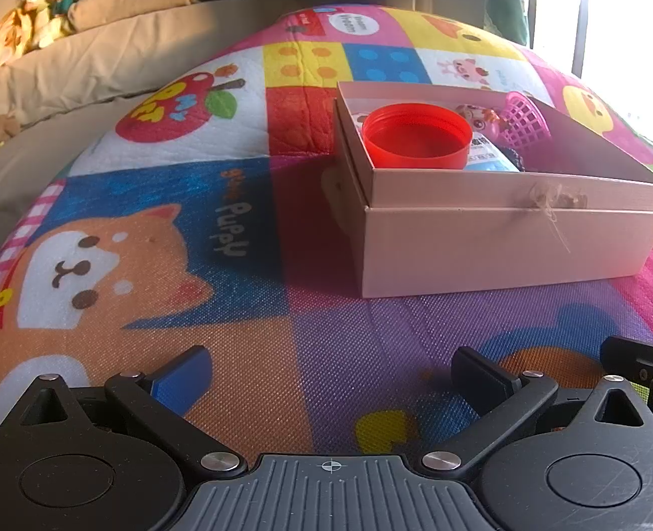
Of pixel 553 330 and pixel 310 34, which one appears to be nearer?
pixel 553 330

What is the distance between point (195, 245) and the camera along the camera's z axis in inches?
8.78

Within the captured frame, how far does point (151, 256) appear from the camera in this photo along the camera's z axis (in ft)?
0.70

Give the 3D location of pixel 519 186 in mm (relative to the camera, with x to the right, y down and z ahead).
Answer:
(86, -35, 149)

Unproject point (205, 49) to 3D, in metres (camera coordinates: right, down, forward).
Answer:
(-0.365, -0.647, 0.956)

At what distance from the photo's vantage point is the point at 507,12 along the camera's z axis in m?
1.10

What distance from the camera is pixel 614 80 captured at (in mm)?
1719

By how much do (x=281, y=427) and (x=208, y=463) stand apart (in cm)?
7.3

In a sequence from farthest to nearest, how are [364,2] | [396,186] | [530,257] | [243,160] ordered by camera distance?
[364,2] → [243,160] → [530,257] → [396,186]

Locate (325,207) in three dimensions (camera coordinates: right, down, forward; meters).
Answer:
(-0.001, -0.040, 0.256)

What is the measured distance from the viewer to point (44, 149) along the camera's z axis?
0.67 metres

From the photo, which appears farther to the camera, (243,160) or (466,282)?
(243,160)

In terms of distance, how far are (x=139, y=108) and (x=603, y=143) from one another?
0.43m

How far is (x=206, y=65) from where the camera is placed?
0.39m

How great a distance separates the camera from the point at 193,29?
0.92 metres

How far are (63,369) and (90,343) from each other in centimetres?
2.0

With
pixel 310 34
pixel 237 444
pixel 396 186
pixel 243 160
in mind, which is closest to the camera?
pixel 237 444

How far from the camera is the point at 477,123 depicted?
10.21 inches

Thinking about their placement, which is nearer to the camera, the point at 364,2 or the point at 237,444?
the point at 237,444

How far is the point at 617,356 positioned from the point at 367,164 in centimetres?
13.5

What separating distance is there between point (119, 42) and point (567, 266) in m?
1.28

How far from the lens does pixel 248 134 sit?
12.99 inches

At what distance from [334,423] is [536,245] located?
0.13m
